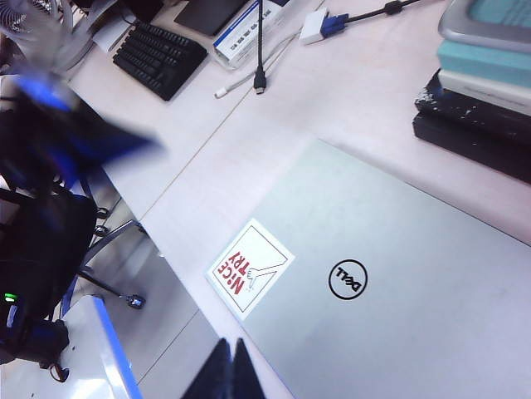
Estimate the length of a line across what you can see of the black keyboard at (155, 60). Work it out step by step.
Real size: about 13.1 cm
Opposite edges: (140, 82), (175, 34)
Apparent size = sqrt((175 - 140)^2 + (82 - 34)^2) = 59 px
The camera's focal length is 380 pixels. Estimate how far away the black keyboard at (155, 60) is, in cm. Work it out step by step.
Depth = focal length * real size / apparent size = 380 * 13.1 / 59 = 84.4 cm
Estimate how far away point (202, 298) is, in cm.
48.5
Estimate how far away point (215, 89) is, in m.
0.714
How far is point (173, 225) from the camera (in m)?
0.587
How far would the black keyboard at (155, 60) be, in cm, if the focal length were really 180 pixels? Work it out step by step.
Depth = focal length * real size / apparent size = 180 * 13.1 / 59 = 40.0 cm
